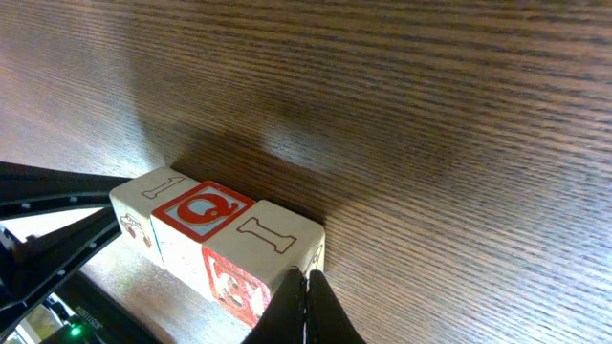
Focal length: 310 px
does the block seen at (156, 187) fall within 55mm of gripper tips No
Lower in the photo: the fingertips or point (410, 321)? Point (410, 321)
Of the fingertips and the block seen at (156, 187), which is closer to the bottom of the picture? The fingertips
